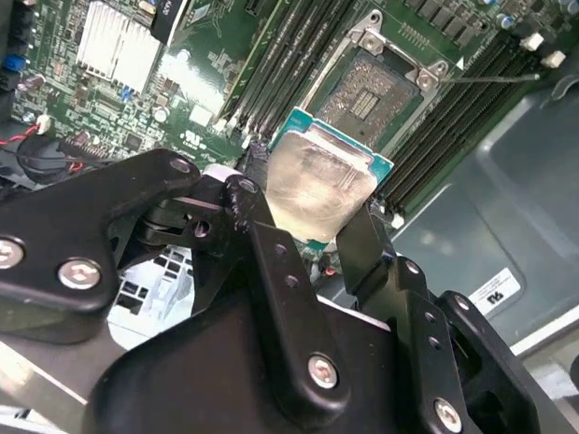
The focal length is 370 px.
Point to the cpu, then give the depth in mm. (317,177), 142 mm
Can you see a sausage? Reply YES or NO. NO.
